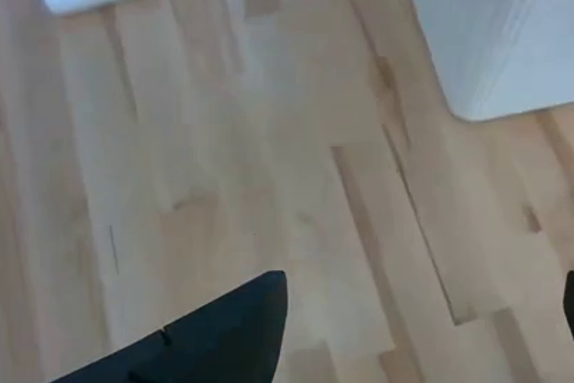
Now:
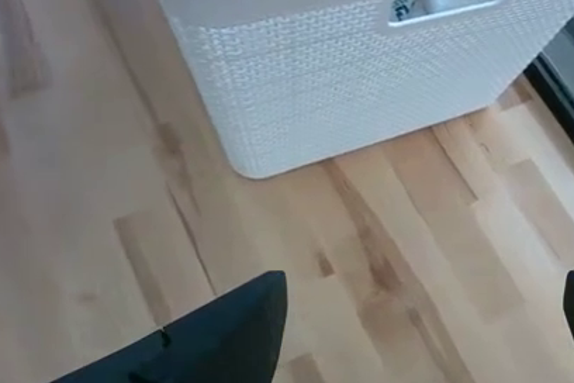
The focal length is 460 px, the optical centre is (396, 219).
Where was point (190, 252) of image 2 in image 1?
[401, 188]
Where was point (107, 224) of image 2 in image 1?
[326, 150]
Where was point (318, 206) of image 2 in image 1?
[529, 157]
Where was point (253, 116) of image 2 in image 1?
[521, 47]
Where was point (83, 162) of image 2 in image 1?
[306, 86]
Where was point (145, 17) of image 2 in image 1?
out of view
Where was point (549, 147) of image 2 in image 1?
out of view
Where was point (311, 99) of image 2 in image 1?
out of view
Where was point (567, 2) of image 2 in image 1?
out of view
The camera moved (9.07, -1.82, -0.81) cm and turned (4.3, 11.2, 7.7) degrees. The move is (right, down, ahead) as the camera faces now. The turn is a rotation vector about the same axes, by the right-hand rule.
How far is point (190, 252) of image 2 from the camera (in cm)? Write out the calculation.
In image 1: (401, 188)
Lens distortion: small
With the camera's turn undone = (401, 188) rotated by (-4.3, -11.2, -7.7) degrees = (308, 228)
Parallax in x = 308 - 190 = 118 px
Pixels from centre = 308 - 396 = -88 px
Depth = (focal length * move right - pixels from centre * move ahead) / parallax = (460 * 9.07 - (-88) * (-0.81)) / 118 = (4172.2 - 71.28) / 118 = 4100.92 / 118 = 34.8 cm
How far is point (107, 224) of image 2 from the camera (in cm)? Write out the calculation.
In image 1: (326, 150)
Lens distortion: small
With the camera's turn undone = (326, 150) rotated by (-4.3, -11.2, -7.7) degrees = (224, 199)
Parallax in x = 224 - 107 = 117 px
Pixels from centre = 224 - 396 = -172 px
Depth = (focal length * move right - pixels from centre * move ahead) / parallax = (460 * 9.07 - (-172) * (-0.81)) / 117 = (4172.2 - 139.32) / 117 = 4032.88 / 117 = 34.5 cm
